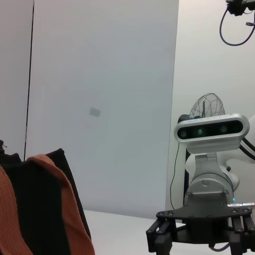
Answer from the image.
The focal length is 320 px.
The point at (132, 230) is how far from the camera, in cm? 71.1 cm.
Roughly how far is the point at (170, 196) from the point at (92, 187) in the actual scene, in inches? 51.3 in.
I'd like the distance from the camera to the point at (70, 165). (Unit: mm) 856 mm.
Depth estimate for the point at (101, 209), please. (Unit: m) 0.842 m.
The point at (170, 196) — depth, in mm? 2067 mm.
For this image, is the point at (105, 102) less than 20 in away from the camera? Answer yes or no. No.
